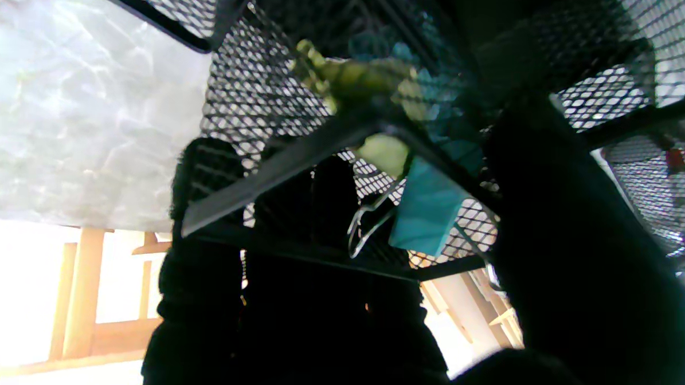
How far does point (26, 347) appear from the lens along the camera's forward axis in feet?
0.692

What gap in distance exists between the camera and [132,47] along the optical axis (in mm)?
127

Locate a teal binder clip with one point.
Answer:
(426, 208)

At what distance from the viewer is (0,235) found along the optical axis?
0.790 feet

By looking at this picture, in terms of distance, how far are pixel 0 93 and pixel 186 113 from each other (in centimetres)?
7.8

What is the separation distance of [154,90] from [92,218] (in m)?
0.173

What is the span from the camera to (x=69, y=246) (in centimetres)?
25.9

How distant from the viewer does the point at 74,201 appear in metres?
0.228

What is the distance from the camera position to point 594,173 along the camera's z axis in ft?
0.205

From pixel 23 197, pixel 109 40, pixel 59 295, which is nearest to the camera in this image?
pixel 109 40

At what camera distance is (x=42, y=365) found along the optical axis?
0.682 feet

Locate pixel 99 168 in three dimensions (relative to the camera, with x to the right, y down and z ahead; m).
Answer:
(-0.154, -0.015, 0.196)

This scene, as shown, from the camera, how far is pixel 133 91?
147 mm

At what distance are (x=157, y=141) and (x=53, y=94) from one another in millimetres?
49

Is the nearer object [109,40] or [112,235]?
[109,40]

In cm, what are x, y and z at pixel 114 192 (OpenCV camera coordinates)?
(-16.4, 0.0, 22.3)

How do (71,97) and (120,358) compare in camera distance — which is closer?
(71,97)

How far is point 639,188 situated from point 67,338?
44.0 centimetres
